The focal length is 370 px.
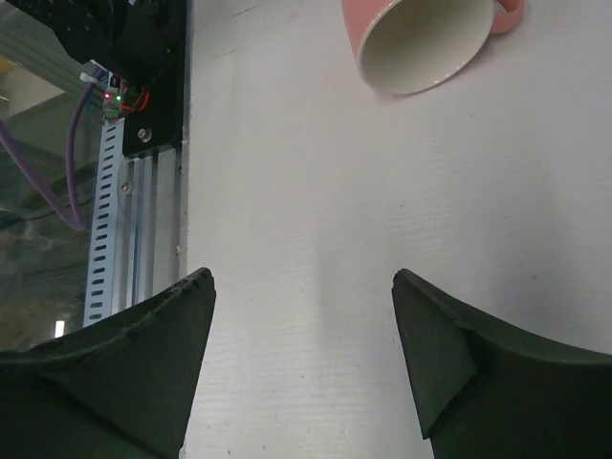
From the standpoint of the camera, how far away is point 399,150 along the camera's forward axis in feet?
0.862

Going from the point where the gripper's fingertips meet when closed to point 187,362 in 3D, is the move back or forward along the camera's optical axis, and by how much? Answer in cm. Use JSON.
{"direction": "back", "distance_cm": 3.4}

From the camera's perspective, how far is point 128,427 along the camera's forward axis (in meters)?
0.078

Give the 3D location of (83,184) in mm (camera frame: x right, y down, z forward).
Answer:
(-244, -52, 403)

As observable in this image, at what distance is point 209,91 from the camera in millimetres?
351

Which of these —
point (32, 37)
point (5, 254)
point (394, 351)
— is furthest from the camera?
point (32, 37)

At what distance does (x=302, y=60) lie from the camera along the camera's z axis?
315 mm

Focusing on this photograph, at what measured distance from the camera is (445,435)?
96 mm

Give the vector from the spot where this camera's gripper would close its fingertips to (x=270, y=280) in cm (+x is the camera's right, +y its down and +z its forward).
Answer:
(-2.7, 1.9, 13.3)

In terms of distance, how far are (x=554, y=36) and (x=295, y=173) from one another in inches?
7.66

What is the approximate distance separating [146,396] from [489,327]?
0.270 feet

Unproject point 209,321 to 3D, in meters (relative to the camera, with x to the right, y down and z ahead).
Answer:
(-0.037, 0.034, 0.143)

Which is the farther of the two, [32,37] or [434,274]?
[32,37]

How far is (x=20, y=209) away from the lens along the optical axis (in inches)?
20.95

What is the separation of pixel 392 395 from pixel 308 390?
0.057 m

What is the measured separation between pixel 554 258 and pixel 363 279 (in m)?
0.113

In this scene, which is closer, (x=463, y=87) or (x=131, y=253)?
(x=463, y=87)

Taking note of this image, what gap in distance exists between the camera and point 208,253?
310 mm

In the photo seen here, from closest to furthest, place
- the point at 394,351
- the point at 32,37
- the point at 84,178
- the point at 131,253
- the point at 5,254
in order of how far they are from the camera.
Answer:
1. the point at 394,351
2. the point at 131,253
3. the point at 84,178
4. the point at 5,254
5. the point at 32,37

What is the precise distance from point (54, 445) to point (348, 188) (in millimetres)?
233

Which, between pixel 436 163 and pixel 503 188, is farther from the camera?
pixel 436 163

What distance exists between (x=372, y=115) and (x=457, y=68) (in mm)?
65

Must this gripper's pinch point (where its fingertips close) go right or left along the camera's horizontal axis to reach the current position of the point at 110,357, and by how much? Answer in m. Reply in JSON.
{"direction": "left", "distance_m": 0.036}

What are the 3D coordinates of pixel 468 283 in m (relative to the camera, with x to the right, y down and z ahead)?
(0.098, 0.031, 0.226)

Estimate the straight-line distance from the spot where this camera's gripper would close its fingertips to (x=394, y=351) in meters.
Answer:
0.118

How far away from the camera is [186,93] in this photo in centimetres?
36.4

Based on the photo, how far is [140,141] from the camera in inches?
14.45
